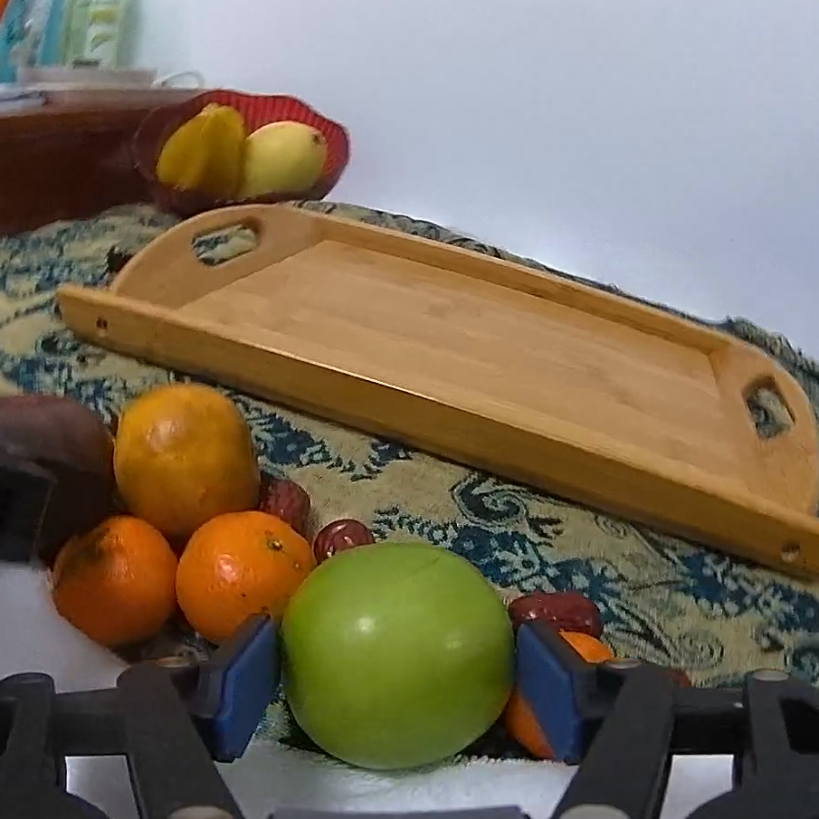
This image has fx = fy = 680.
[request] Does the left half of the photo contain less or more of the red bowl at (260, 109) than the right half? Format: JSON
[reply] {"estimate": "more"}
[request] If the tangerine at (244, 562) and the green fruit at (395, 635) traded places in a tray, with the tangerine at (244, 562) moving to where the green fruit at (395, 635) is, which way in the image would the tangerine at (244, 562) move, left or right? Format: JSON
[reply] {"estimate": "right"}
